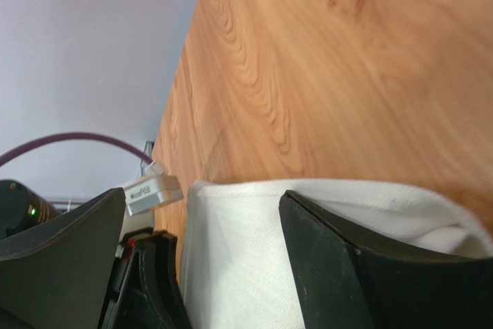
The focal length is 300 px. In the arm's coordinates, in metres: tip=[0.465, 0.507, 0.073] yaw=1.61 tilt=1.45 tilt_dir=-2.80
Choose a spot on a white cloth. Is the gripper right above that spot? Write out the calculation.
White cloth: pixel (237, 288)
Spot straight below the gripper: (291, 206)
Error right in the picture ≈ -0.064 m
Error up in the picture ≈ -0.046 m
Picture right, in the arm's axes = (cos(yaw), sin(yaw)) = (cos(1.61), sin(1.61)) = (-0.039, 0.999)
Picture up, in the arm's axes = (-sin(yaw), cos(yaw)) = (-0.999, -0.039)
Move = error right · picture right + error up · picture up = -0.064 · (-0.039, 0.999) + (-0.046) · (-0.999, -0.039) = (0.048, -0.062) m
Target = tip + move = (0.465, 0.507) + (0.048, -0.062) = (0.513, 0.445) m
Length of the move = √(0.048² + (-0.062)²) = 0.078 m
Lined up (within 0.02 m)? 0.078 ≥ 0.02, so no
